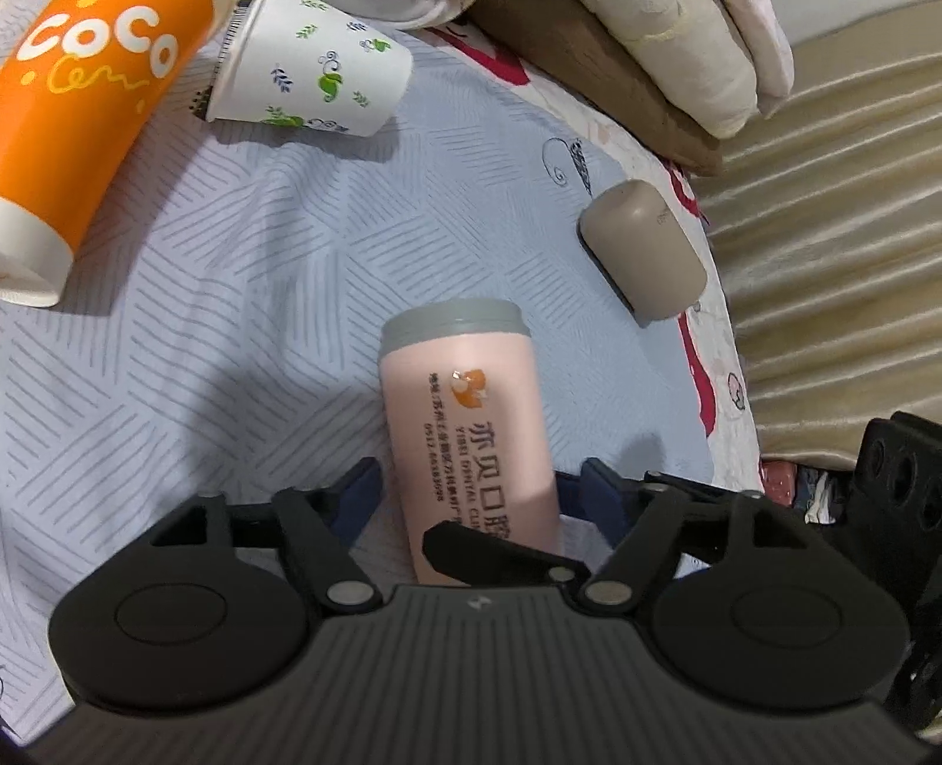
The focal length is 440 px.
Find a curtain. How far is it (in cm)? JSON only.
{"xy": [825, 195], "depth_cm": 80.7}
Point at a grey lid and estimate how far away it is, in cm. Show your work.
Location: (455, 323)
Edges: (381, 334), (521, 313)
Size in the image = sqrt((521 - 381)**2 + (334 - 313)**2) = 142 px
True size ~ 5.2 cm
Distance = focal length * true size / size in the image = 440 * 5.2 / 142 = 16.1 cm
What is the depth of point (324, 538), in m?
0.077
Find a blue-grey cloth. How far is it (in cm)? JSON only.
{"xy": [248, 306], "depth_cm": 14.6}
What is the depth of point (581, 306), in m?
0.316
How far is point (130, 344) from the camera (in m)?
0.116
